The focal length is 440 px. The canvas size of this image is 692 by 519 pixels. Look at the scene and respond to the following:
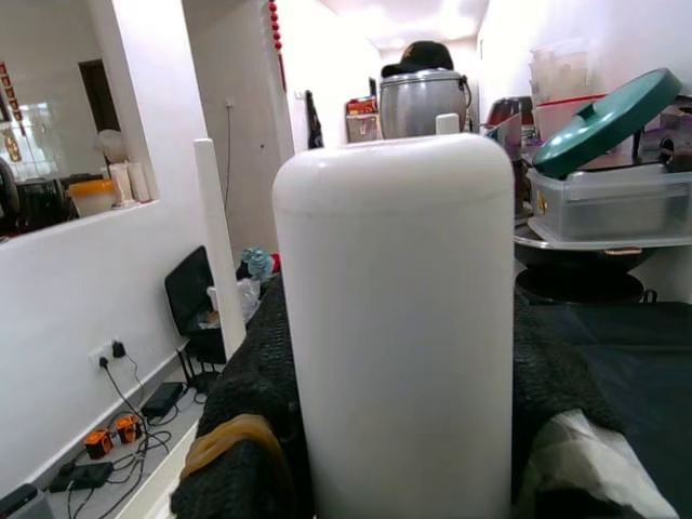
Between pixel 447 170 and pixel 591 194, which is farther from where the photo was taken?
pixel 591 194

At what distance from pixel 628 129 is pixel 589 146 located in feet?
0.236

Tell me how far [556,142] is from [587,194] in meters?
0.170

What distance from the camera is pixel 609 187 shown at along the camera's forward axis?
2.758 feet

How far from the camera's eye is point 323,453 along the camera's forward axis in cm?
6.4

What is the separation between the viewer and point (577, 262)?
2.988 ft

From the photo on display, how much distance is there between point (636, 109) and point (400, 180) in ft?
3.215

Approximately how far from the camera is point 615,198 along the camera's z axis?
2.779ft

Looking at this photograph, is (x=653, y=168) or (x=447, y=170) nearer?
(x=447, y=170)

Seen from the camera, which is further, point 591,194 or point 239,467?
point 591,194

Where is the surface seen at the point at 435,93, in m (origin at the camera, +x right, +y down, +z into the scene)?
(0.249, -0.455, 1.236)

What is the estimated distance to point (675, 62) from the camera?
890 millimetres

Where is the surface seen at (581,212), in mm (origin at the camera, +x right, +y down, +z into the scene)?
(464, -84, 868)

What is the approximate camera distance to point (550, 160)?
0.933m

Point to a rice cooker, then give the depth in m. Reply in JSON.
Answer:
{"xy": [427, 91], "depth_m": 1.234}

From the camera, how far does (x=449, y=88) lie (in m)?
1.242

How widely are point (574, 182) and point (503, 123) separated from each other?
416mm

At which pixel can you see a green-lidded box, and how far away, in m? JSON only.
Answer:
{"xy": [612, 205], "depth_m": 0.852}

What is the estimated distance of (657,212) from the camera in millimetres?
840
